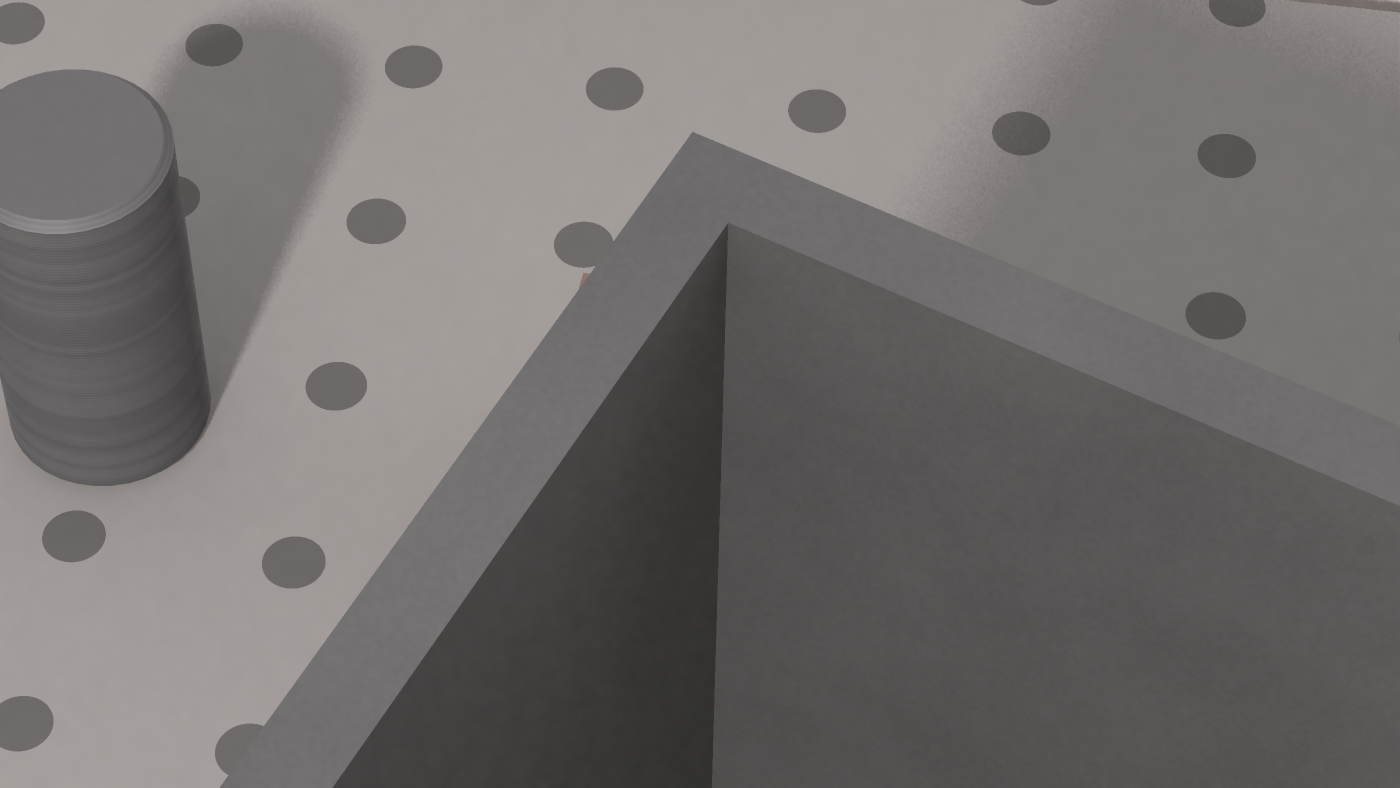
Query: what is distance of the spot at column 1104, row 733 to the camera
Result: ~42.6 cm
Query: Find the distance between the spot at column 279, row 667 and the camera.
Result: ~56.4 cm
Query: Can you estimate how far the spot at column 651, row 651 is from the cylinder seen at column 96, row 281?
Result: ~14.6 cm
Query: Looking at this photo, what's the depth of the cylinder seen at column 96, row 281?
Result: ~54.4 cm
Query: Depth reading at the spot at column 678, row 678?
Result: ~44.4 cm
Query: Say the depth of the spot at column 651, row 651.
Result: ~43.0 cm
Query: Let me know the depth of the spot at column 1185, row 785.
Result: ~42.6 cm
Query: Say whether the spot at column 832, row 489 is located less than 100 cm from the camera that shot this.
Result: yes
